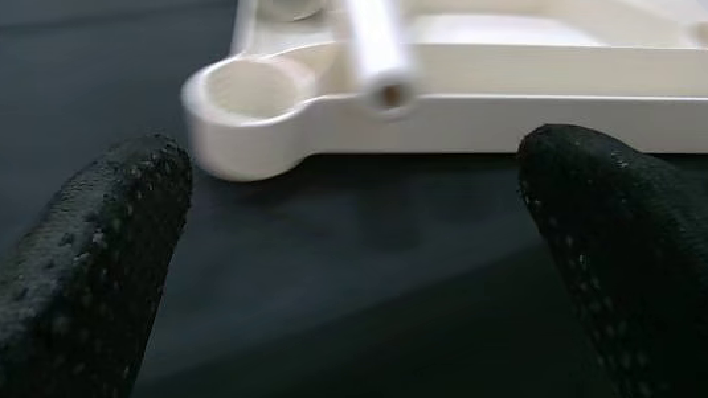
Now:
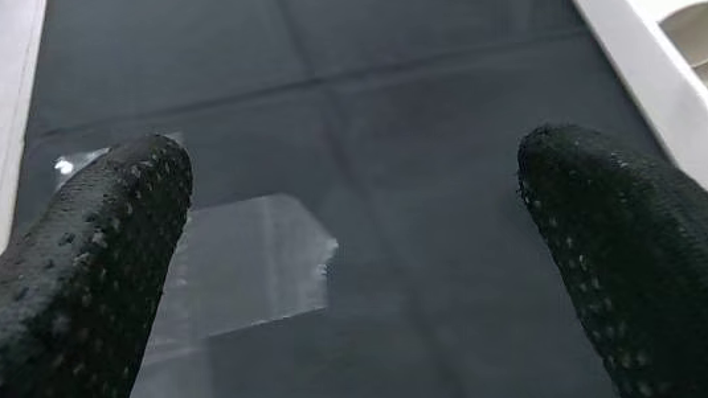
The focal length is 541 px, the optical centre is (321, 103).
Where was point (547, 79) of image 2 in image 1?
[185, 26]
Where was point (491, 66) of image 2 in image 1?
[146, 17]
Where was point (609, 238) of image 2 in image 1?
on the gripper
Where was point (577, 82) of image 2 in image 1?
[208, 28]
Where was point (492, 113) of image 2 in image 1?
[123, 45]
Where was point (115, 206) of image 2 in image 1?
on the gripper
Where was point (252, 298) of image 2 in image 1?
out of view
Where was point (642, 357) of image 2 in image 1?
on the gripper
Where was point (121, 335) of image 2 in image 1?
on the gripper
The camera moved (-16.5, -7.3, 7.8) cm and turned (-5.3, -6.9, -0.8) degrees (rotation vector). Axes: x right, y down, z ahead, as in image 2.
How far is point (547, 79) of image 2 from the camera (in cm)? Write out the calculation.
Match in image 1: (185, 26)
Lens distortion: small
Without the rotation = (185, 26) rotated by (5.3, 6.9, 0.8) degrees = (252, -25)
Disparity in x = 252 − 547 = -295 px
Pixels from centre = 252 − 321 = -69 px
Depth = (focal length × move right − pixels from centre × move ahead) / disparity = (541 × (-16.5) − (-69) × 7.8) / (-295) = (-8926.5 − (-538.2)) / (-295) = -8388.3 / (-295) = 28.4 cm
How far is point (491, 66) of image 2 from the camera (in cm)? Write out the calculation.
Match in image 1: (146, 17)
Lens distortion: small
Without the rotation = (146, 17) rotated by (5.3, 6.9, 0.8) degrees = (215, -34)
Disparity in x = 215 − 491 = -276 px
Pixels from centre = 215 − 321 = -106 px
Depth = (focal length × move right − pixels from centre × move ahead) / disparity = (541 × (-16.5) − (-106) × 7.8) / (-276) = (-8926.5 − (-826.8)) / (-276) = -8099.7 / (-276) = 29.3 cm
